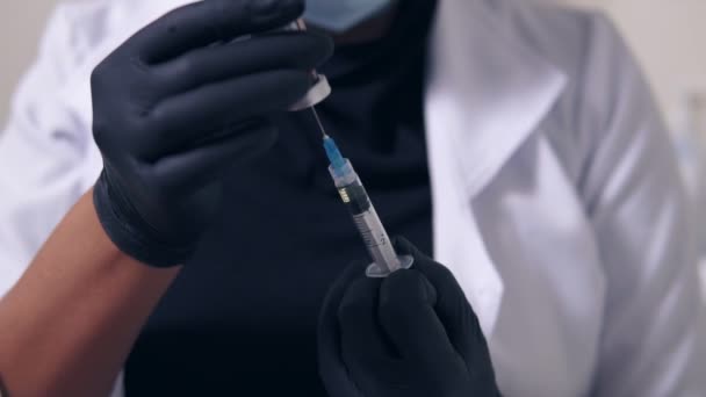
What's the distance to the vial from the camera position? I need it in m. Just the number. 0.54
Which one is farther, camera-wise: the spot at pixel (47,179) or the spot at pixel (180,71)? spot at pixel (47,179)
Next, the distance between the spot at pixel (47,179) and the vial at (316,78). I need it in m. Just the number. 0.27
